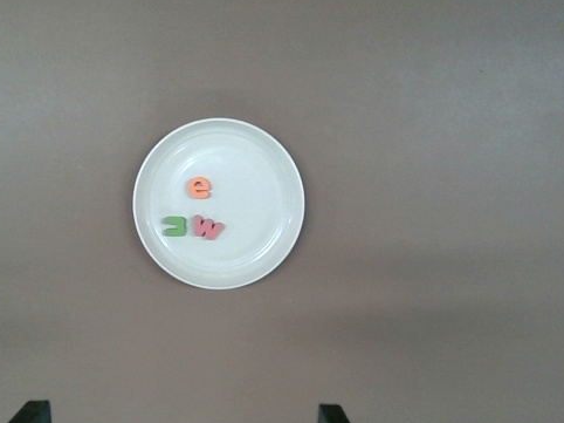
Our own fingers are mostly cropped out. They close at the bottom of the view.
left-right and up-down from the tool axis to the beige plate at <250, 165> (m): right 0.053, up 0.114
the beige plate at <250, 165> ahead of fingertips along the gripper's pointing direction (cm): 38.5
